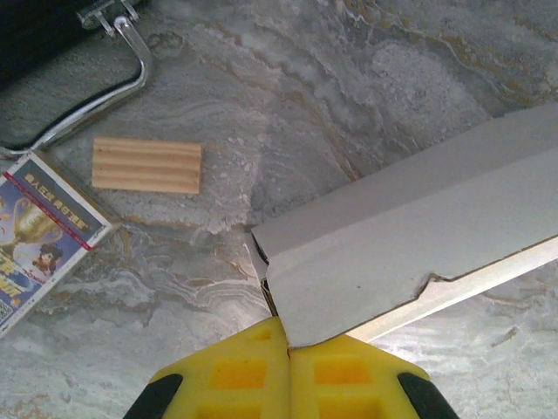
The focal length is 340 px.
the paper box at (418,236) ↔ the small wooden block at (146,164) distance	159 millimetres
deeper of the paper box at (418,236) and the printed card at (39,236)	The printed card
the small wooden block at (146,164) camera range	195 millimetres
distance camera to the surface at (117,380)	211 millimetres
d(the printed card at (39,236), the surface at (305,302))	172 millimetres
